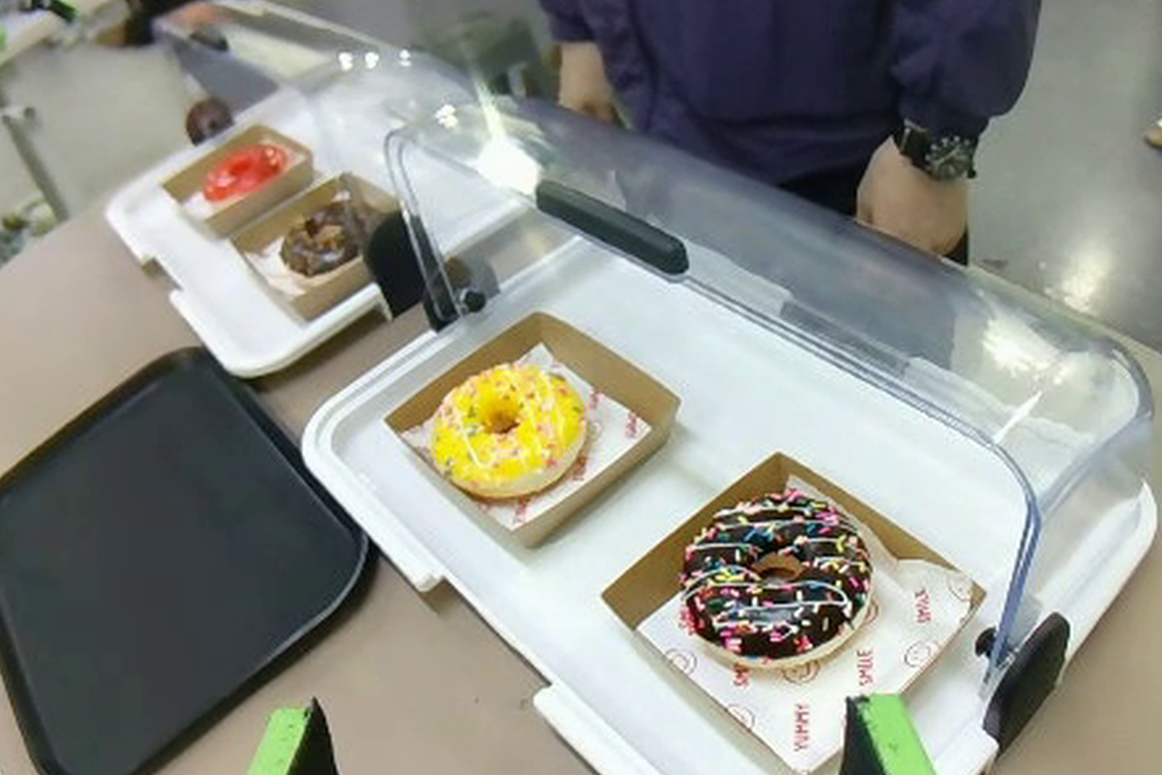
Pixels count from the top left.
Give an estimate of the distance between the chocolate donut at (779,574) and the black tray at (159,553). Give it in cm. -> 41.4 cm
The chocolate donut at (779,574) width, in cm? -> 9.1 cm
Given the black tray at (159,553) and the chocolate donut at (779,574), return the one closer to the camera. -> the chocolate donut
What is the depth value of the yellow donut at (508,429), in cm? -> 56.6 cm
